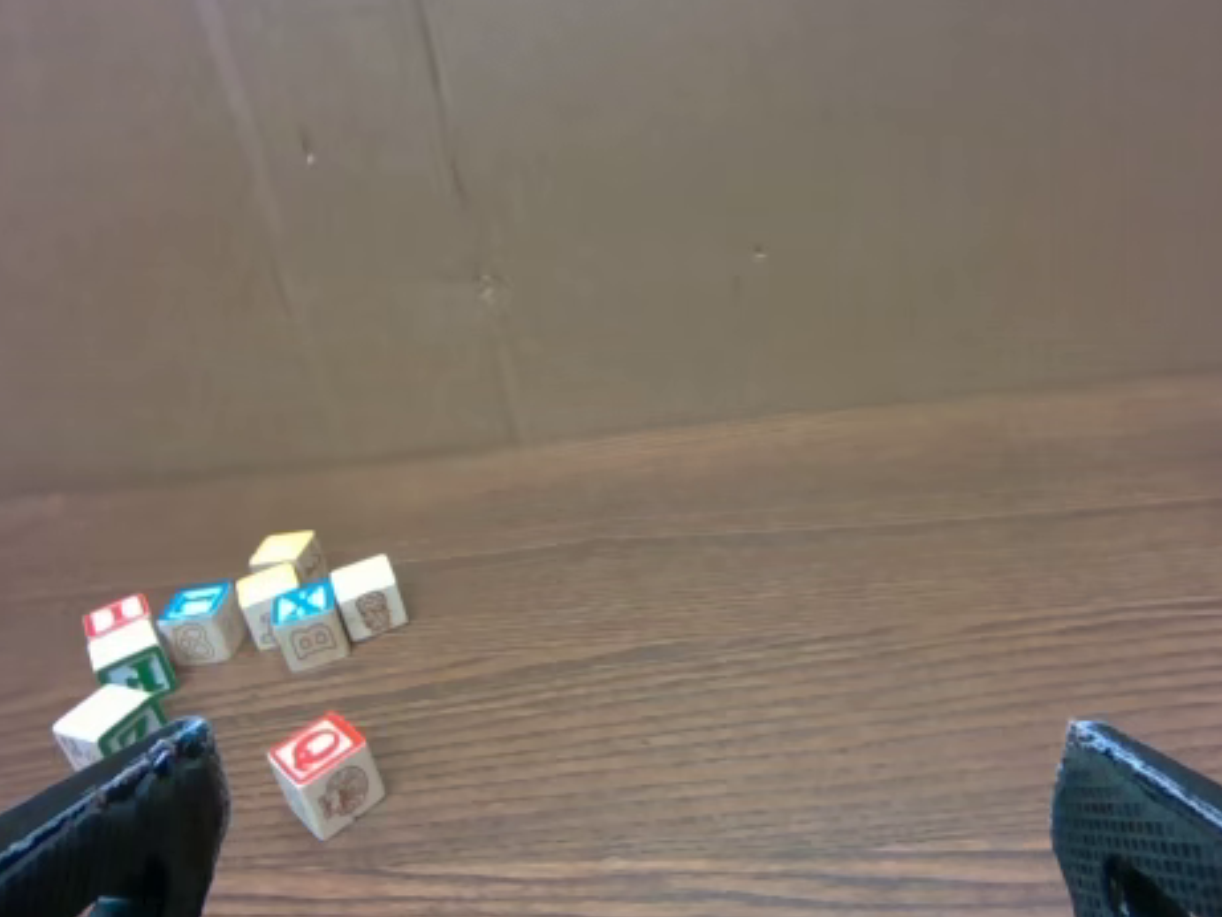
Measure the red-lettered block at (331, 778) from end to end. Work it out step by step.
True span ≈ 4.0 cm
Opposite edges: (301, 733), (356, 816)
Span in the image = sqrt((356 - 301)^2 + (816 - 733)^2) = 100 px
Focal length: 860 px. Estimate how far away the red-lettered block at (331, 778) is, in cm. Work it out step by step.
Distance = focal length * true span / span in the image = 860 * 4.0 / 100 = 34.4 cm
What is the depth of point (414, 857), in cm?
32.1
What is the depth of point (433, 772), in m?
0.360
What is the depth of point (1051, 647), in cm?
36.9
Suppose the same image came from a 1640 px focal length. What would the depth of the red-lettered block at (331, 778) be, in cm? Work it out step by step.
Distance = focal length * true span / span in the image = 1640 * 4.0 / 100 = 65.6 cm
